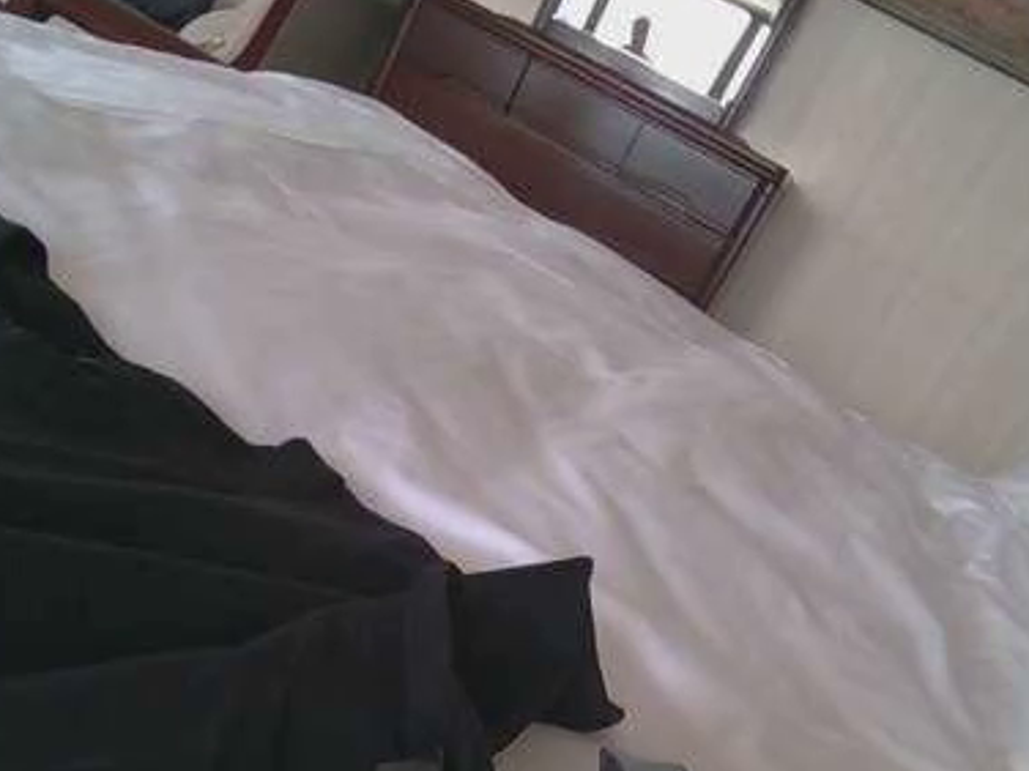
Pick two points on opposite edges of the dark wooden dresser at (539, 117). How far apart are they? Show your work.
Actual size ≈ 112.4 cm
Opposite edges: (400, 35), (747, 239)
Size in pixels = √((747 − 400)² + (239 − 35)²) = 403 px
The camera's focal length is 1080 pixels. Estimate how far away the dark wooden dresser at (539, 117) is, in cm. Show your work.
Distance = focal length × actual size ÷ size in pixels = 1080 × 112.4 ÷ 403 = 301.2 cm
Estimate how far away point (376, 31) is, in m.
3.12
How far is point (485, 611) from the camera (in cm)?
32.7
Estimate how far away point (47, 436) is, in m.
0.34
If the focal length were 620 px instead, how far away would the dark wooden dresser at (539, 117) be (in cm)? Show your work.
Distance = focal length × actual size ÷ size in pixels = 620 × 112.4 ÷ 403 = 172.9 cm
